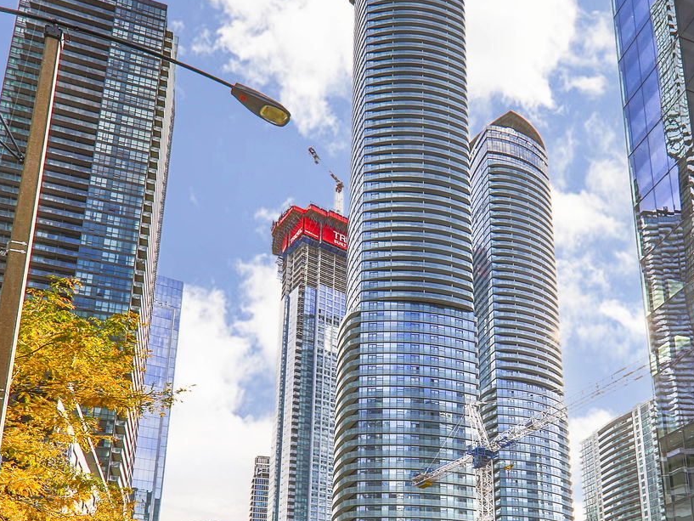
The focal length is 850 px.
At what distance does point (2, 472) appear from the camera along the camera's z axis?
2184 centimetres

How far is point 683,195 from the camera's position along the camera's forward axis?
4351 cm

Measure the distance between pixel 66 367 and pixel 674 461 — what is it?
33.6 metres

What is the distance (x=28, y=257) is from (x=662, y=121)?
4230 cm

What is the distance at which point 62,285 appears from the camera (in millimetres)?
22424

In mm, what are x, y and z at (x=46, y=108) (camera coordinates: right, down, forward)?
(-3915, -1992, 11757)

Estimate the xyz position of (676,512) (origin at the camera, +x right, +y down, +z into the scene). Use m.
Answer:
(16.60, 12.66, 41.17)

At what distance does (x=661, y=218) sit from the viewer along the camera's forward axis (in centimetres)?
4538

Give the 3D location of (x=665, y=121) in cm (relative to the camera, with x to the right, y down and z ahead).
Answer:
(1770, -769, 4603)

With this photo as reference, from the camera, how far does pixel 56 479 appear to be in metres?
24.8

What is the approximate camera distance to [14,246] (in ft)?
34.3

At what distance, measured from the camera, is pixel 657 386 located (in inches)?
1745

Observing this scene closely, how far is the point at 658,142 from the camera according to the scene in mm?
46552

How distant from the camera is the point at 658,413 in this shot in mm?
43574
